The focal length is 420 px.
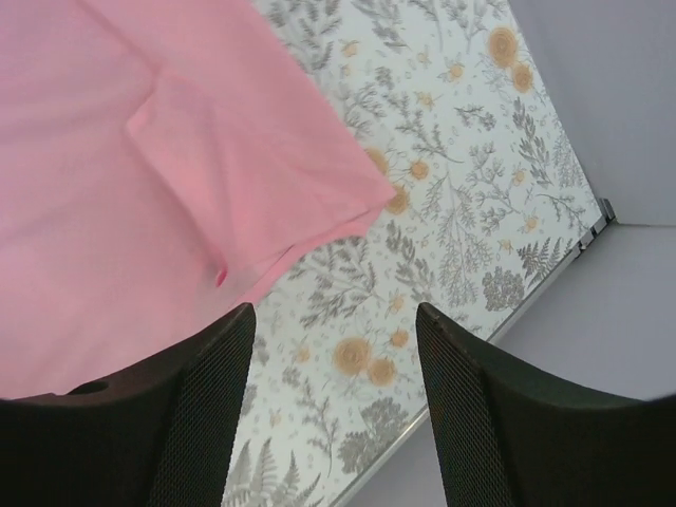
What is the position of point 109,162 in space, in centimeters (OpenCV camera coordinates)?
(-17.1, -7.2, 30.7)

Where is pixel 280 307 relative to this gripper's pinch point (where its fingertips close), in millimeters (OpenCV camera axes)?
(-51, 26, 227)

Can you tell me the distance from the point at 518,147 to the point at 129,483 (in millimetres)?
482

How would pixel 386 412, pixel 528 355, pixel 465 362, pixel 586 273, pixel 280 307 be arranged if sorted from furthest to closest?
1. pixel 586 273
2. pixel 528 355
3. pixel 386 412
4. pixel 280 307
5. pixel 465 362

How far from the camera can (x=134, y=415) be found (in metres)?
0.06

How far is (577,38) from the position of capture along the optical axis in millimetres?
417

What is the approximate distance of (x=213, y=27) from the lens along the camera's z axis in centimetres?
32.2

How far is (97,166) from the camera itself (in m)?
0.30

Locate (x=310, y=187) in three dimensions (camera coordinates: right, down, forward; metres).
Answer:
(-0.025, -0.063, 0.371)

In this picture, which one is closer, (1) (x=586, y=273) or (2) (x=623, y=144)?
(2) (x=623, y=144)

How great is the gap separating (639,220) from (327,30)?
1.472 ft

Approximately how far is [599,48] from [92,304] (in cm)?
51.9

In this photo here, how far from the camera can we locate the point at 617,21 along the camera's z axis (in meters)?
0.38

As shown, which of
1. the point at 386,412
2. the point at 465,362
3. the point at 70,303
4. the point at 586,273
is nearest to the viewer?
the point at 465,362

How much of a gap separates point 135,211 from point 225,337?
0.25 m

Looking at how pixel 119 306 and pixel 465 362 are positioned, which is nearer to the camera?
pixel 465 362

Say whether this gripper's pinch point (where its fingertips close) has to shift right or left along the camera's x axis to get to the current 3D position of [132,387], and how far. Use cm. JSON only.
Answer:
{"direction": "left", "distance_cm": 3.5}

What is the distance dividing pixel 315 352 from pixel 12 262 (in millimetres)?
251

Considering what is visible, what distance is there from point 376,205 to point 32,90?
28.2 centimetres

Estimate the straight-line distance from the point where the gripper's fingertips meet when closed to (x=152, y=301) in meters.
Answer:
0.24

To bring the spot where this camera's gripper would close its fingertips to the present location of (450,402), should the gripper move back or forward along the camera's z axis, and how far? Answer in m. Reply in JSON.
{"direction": "back", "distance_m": 0.046}

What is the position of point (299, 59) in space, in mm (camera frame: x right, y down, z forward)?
(-33, -169, 351)

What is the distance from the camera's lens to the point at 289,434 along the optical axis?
0.40m

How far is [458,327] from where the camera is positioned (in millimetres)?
113

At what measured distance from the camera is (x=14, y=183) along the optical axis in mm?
287

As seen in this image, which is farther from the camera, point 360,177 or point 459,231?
point 459,231

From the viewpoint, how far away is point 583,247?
54.3 cm
